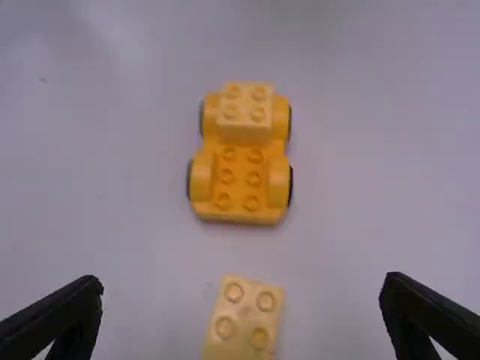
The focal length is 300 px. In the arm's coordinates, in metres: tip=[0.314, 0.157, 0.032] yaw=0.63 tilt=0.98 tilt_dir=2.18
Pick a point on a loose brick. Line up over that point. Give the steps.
Loose brick: at (244, 319)
Going straight down, the gripper lands at: (239, 311)
Gap right in the image: about 0.001 m
Gap up in the image: about -0.003 m
Image right, in the arm's axes = (cos(yaw), sin(yaw)) = (cos(0.63), sin(0.63)) = (0.808, 0.589)
Image up, in the arm's axes = (-sin(yaw), cos(yaw)) = (-0.589, 0.808)
Move = gap right * image right + gap up * image up = 0.001 * (0.808, 0.589) + (-0.003) * (-0.589, 0.808) = (0.003, -0.002) m
Target = tip + move = (0.314, 0.157) + (0.003, -0.002) = (0.317, 0.155) m
Distance to move = sqrt(0.003^2 + (-0.002)^2) = 0.004 m
Already lined up (within 0.02 m)? 0.004 < 0.02, so yes
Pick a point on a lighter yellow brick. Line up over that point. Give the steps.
Lighter yellow brick: at (245, 112)
Going straight down, the gripper lands at: (239, 311)
Gap right in the image: about 0.002 m
Gap up in the image: about 0.108 m
Image right, in the arm's axes = (cos(yaw), sin(yaw)) = (cos(0.63), sin(0.63)) = (0.808, 0.589)
Image up, in the arm's axes = (-sin(yaw), cos(yaw)) = (-0.589, 0.808)
Move = gap right * image right + gap up * image up = 0.002 * (0.808, 0.589) + 0.108 * (-0.589, 0.808) = (-0.062, 0.088) m
Target = tip + move = (0.314, 0.157) + (-0.062, 0.088) = (0.252, 0.245) m
Distance to move = sqrt((-0.062)^2 + 0.088^2) = 0.108 m
Already lined up (within 0.02 m)? 0.108 >= 0.02, so no
